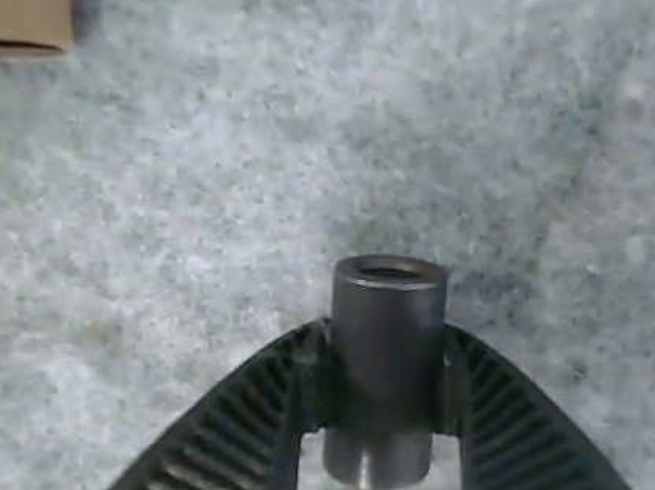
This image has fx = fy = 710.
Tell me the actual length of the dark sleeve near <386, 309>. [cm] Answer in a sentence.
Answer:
The longest side of the dark sleeve near <386, 309> is approximately 3.8 cm.
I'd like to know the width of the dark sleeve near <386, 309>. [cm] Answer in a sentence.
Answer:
Edge to edge, the dark sleeve near <386, 309> spans 1.6 cm.
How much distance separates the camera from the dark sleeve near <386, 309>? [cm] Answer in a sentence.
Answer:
In this image, the depth of the dark sleeve near <386, 309> is roughly 11.1 cm.
